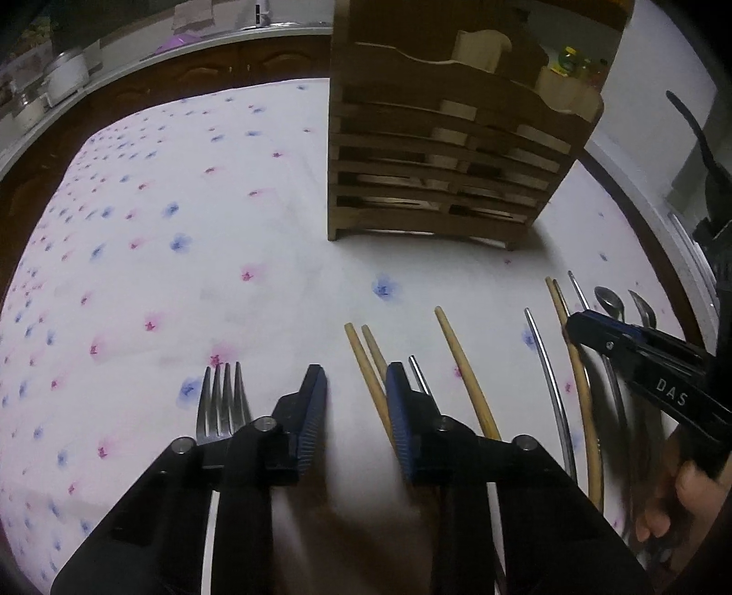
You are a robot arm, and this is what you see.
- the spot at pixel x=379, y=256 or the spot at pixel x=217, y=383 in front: The spot at pixel x=217, y=383
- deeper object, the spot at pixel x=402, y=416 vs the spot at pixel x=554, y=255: The spot at pixel x=554, y=255
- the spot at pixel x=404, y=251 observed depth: 17.1 centimetres
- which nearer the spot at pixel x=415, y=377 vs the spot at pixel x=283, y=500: The spot at pixel x=283, y=500
